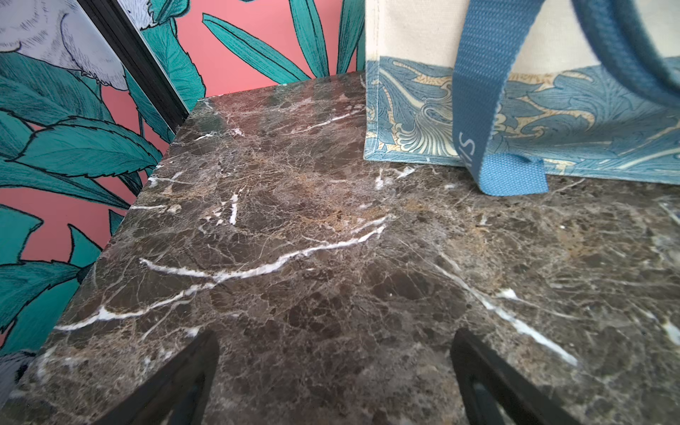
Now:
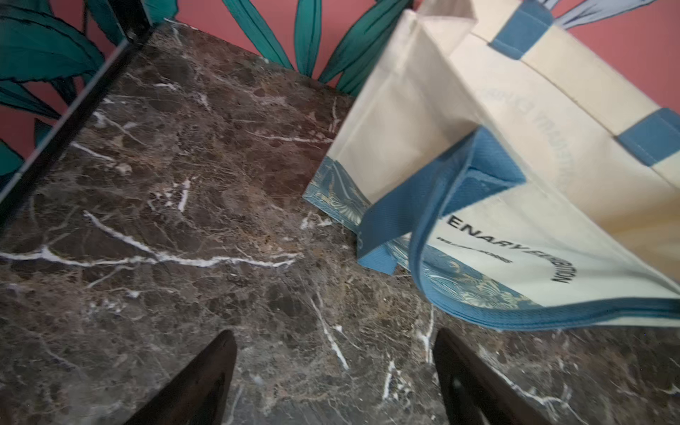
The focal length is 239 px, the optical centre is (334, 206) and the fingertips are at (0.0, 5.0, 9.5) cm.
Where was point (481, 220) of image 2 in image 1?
out of view
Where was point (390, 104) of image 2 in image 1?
out of view
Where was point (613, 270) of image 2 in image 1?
out of view
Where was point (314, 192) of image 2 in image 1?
[375, 146]
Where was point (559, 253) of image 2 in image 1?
out of view
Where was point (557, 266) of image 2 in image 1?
out of view
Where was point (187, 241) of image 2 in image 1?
[245, 250]
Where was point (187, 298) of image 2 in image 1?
[258, 317]
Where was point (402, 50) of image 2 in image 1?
out of view
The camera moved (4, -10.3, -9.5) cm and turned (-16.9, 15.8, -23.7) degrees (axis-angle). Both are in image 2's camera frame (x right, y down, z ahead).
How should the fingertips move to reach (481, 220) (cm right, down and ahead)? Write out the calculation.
Same point in image 1: out of view, so can't triangulate
Estimated depth ≈ 17.2 cm
Right of the camera = (x - centre x) * depth / focal length = (481 - 334) * 17.2 / 239 = 10.6 cm
Down from the camera = (y - centre y) * depth / focal length = (220 - 206) * 17.2 / 239 = 1.0 cm
From the fingertips = (right, down, depth) - fingertips = (10.6, 1.0, 17.2) - (0.0, 5.0, 9.5) = (10.6, -4.0, 7.7) cm
Is that point where the fingertips would close? no
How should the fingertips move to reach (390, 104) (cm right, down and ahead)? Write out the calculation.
Same point in image 1: out of view, so can't triangulate
Estimated depth ≈ 16.9 cm
Right of the camera ≈ 4.0 cm
Down from the camera ≈ -6.7 cm
From the fingertips = (right, down, depth) - fingertips = (4.0, -6.7, 16.9) - (0.0, 5.0, 9.5) = (4.0, -11.7, 7.4) cm
Is that point where the fingertips would close? no
